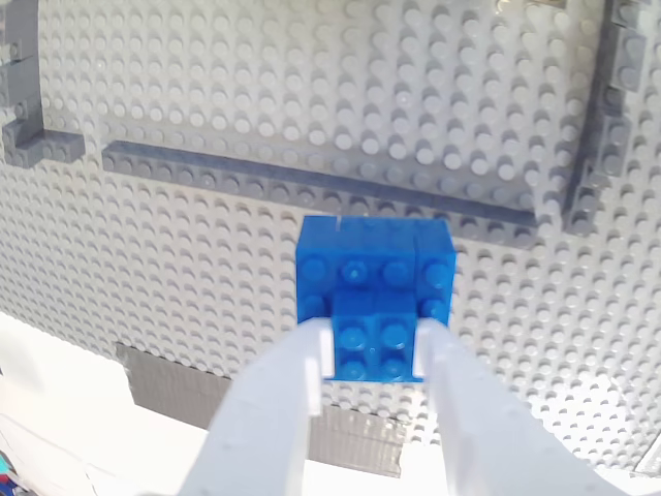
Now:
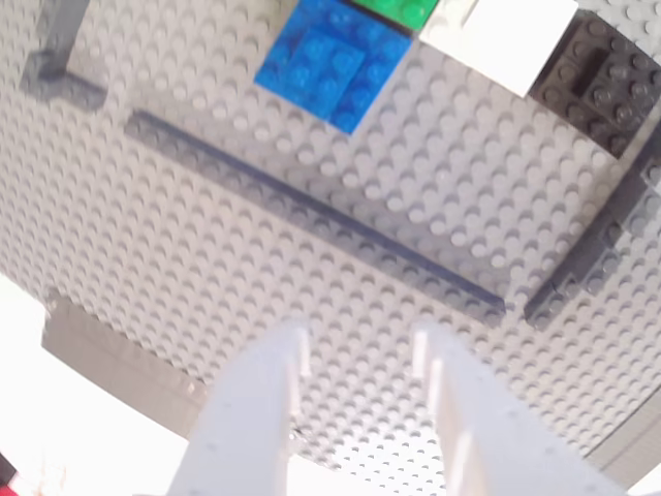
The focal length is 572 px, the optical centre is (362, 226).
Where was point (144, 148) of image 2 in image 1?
[134, 181]
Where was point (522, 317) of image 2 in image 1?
[563, 228]
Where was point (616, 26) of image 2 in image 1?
out of view
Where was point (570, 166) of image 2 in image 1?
[535, 39]
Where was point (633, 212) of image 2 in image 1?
[617, 63]
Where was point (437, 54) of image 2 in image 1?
out of view
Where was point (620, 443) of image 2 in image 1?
out of view
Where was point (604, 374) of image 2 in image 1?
out of view
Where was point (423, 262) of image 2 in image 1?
[425, 199]
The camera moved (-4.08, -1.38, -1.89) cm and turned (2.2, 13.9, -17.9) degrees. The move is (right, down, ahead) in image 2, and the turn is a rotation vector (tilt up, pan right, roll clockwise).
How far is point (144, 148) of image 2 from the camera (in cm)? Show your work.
Same point in image 1: (134, 181)
Lens distortion: too large to triangulate
Depth by eye ~ 18.8 cm
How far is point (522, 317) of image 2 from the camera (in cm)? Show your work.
Same point in image 1: (563, 228)
Lens distortion: too large to triangulate
Depth by eye ~ 19.4 cm
